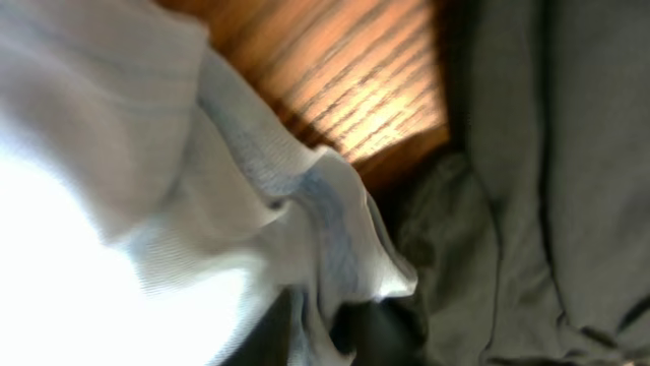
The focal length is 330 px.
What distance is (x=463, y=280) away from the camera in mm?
117

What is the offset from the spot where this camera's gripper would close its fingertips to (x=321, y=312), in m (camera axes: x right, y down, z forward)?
(0.000, 0.000, -0.007)

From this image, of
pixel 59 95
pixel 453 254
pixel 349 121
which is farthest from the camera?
pixel 453 254

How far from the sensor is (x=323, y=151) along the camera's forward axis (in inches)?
3.29

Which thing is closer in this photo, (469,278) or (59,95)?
(59,95)

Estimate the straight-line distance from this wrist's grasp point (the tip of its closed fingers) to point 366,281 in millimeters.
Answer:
18

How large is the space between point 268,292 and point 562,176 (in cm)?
8.5

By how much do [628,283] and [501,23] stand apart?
0.141 m

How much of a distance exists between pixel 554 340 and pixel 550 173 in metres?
0.126

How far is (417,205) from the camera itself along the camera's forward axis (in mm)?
93

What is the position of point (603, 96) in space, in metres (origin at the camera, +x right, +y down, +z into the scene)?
(0.063, -0.019, 0.073)

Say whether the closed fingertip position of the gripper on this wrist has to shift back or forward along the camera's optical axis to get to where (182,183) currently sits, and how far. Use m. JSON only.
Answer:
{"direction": "back", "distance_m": 0.021}

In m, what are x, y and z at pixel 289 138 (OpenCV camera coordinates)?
(-0.008, -0.010, 0.078)

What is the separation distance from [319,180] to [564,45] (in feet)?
0.194

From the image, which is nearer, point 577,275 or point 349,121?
point 349,121

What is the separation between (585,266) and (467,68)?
0.331 ft

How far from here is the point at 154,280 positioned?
0.073 meters

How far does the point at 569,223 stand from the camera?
0.336ft

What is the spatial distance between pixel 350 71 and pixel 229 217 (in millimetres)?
44

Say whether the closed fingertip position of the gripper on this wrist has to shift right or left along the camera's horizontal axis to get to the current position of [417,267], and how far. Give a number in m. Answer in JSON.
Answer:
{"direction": "right", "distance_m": 0.031}

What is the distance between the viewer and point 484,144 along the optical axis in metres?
0.083

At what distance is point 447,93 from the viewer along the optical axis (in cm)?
8.2

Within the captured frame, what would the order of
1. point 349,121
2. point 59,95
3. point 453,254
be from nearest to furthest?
point 59,95 → point 349,121 → point 453,254

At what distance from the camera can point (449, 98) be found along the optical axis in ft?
0.274

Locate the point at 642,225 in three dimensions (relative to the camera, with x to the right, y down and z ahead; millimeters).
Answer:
(111, 15, 113)

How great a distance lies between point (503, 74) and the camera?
0.231 feet

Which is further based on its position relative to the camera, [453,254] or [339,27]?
[453,254]
